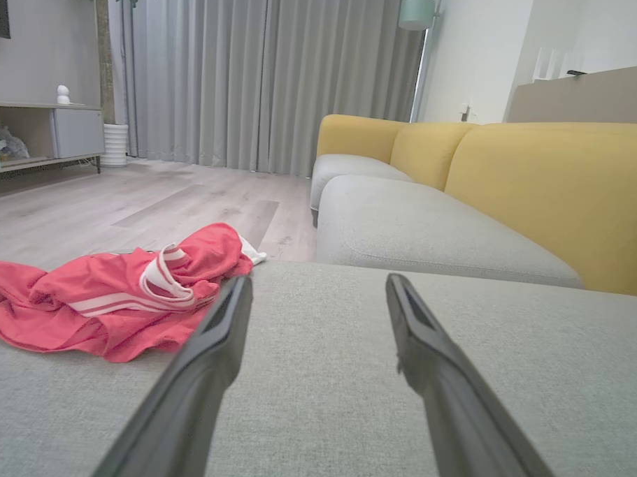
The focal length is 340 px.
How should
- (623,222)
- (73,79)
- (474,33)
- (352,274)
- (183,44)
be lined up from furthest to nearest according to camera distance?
(183,44) → (73,79) → (474,33) → (623,222) → (352,274)

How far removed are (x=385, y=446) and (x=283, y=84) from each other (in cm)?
369.6

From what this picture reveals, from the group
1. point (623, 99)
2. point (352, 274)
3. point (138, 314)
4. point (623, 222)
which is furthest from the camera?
point (623, 99)

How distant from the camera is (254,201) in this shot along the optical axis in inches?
95.58

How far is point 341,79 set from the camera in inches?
137.26

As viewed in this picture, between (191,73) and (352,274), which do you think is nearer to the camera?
(352,274)

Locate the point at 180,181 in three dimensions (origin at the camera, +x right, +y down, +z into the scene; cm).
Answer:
(-109.2, -44.6, 271.2)

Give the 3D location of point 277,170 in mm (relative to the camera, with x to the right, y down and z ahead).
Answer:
(-435, -725, 3716)

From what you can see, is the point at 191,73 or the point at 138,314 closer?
the point at 138,314

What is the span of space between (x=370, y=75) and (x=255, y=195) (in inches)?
73.08

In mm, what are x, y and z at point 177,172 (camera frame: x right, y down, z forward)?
(-1266, -598, 3101)

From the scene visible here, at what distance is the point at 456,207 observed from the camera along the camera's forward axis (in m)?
1.187

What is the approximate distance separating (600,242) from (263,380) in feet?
2.829

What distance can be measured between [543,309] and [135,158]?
3.947m

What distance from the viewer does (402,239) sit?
762 mm

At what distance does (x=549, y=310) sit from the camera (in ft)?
1.411

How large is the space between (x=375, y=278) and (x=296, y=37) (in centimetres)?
352.9

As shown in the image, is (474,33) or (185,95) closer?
(474,33)

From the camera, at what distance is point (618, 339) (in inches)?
14.68

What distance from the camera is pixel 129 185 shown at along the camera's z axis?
2.414 meters

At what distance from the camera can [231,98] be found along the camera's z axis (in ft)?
11.514

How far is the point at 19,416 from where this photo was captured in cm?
21.0

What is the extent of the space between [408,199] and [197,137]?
3.037 m
